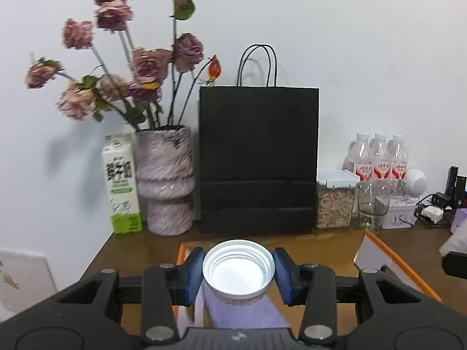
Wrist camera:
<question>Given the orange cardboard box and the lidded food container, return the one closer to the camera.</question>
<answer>the orange cardboard box</answer>
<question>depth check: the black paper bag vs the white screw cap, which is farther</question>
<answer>the black paper bag</answer>
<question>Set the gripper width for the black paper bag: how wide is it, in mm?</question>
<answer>approximately 254 millimetres</answer>
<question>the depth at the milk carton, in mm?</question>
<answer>approximately 583 millimetres</answer>
